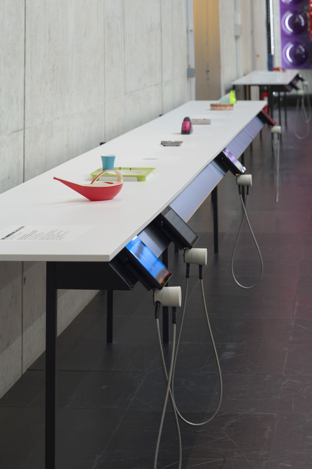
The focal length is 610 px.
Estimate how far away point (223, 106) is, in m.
5.062
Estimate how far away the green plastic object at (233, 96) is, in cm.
536.7
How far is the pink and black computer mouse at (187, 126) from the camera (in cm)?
372.9
